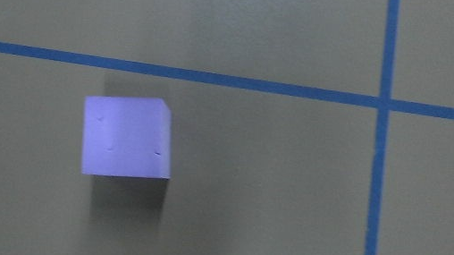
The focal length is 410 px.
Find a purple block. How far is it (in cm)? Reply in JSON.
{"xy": [125, 129], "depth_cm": 31.8}
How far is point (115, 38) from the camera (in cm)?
39.1
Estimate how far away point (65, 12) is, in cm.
39.8
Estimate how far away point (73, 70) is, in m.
0.390
